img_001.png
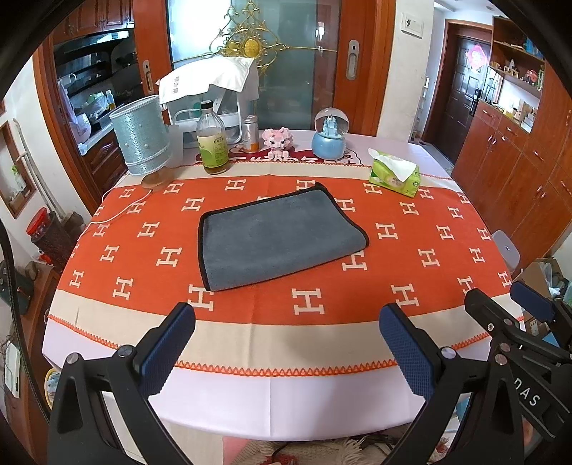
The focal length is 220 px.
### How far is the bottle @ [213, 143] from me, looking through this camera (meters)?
around 0.482 m

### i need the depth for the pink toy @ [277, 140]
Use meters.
around 0.573 m

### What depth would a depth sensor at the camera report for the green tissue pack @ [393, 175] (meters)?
around 0.482 m

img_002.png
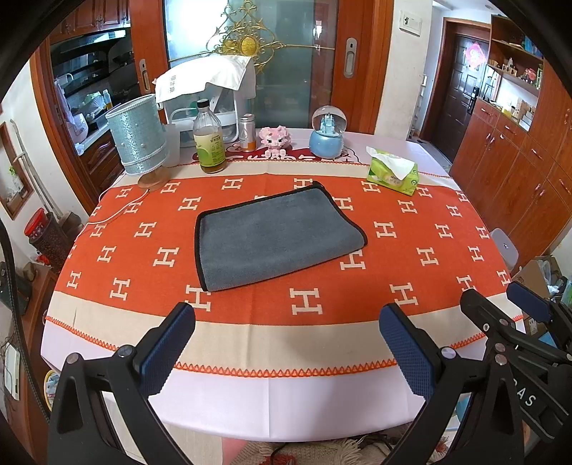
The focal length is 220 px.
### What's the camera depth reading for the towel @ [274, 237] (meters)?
around 0.395 m

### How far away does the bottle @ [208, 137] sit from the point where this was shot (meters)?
around 0.467 m

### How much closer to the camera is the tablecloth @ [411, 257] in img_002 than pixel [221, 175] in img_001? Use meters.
0.168 m

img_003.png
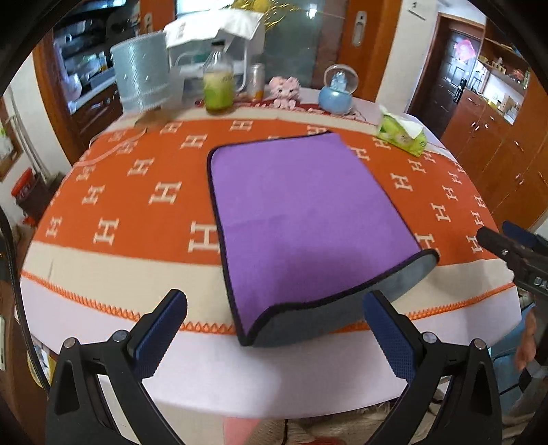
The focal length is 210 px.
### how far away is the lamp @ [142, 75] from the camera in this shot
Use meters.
around 0.285 m

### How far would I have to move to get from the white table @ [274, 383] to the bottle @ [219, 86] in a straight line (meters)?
around 0.545 m

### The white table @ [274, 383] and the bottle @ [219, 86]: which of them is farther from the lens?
the bottle

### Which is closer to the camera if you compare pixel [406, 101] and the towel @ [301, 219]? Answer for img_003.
the towel @ [301, 219]

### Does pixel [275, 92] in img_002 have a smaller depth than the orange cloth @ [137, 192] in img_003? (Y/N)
N

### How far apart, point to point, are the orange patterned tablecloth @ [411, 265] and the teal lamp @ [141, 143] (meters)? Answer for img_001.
around 0.645 m

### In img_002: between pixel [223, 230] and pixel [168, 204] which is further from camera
pixel [168, 204]

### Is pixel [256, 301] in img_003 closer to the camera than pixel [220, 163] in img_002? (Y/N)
Y

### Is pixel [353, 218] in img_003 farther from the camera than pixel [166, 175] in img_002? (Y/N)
N

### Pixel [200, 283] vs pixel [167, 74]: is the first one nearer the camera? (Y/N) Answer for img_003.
Y

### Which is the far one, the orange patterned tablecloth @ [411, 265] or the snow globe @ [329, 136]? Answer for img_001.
the snow globe

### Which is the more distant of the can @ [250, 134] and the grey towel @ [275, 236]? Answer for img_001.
the can

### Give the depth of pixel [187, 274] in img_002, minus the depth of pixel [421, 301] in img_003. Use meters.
0.128 m

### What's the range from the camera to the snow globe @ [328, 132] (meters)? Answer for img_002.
around 0.555 m

